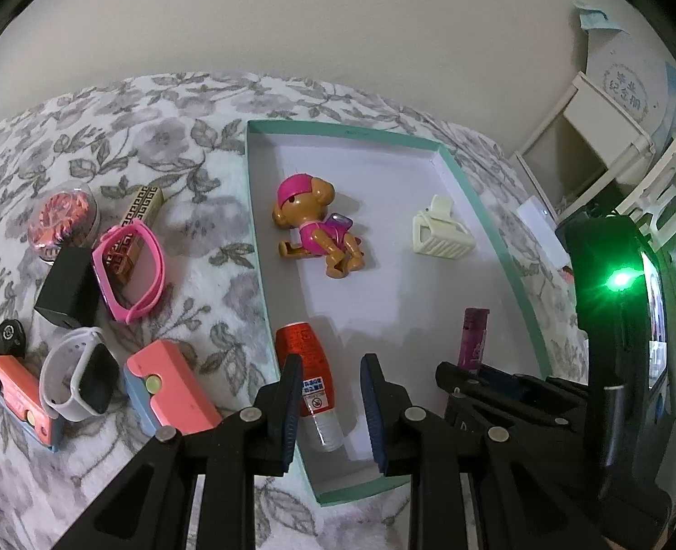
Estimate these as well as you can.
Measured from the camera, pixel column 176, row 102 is 253 millimeters away.
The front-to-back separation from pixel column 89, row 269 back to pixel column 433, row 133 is 250 millimeters.
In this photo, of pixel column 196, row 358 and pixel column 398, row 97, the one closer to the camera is pixel column 196, row 358.
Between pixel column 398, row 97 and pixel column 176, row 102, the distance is 353 millimeters.
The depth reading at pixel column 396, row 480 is 123 millimeters.
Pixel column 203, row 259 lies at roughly 177 millimeters from the camera.
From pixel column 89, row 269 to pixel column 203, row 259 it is 83 millimeters.
